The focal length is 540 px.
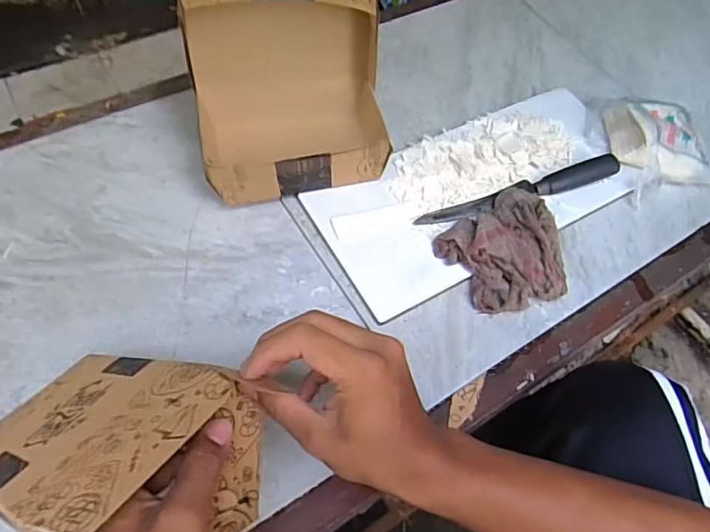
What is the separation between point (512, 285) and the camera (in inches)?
20.85

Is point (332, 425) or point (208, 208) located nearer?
point (332, 425)

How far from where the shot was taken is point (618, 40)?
751 millimetres

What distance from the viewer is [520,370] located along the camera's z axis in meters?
0.502

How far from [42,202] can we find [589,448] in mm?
586

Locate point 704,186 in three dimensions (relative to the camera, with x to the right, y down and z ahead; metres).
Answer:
(0.431, -0.098, 0.612)

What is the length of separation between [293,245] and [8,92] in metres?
1.357

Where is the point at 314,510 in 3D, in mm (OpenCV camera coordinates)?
(-31, 201, 449)

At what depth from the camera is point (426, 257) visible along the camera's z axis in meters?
0.559

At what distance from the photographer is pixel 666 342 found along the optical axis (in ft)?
3.736

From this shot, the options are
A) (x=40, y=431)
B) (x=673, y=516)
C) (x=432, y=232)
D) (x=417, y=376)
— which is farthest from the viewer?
(x=432, y=232)

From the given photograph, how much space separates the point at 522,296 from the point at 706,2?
664mm

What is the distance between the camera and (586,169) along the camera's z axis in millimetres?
594

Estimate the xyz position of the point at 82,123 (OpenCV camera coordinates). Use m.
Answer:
(-0.315, -0.167, 0.674)

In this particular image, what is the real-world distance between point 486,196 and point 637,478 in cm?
32.2

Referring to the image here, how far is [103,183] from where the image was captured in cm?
62.2

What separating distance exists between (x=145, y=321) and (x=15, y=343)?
10.9 centimetres

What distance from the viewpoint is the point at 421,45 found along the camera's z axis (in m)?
0.745

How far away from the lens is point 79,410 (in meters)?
0.369

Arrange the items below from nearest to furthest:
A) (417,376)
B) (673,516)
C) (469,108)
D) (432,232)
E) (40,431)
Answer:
(673,516)
(40,431)
(417,376)
(432,232)
(469,108)

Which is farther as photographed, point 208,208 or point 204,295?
point 208,208

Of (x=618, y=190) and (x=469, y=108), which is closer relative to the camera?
(x=618, y=190)

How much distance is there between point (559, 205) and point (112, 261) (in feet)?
1.566
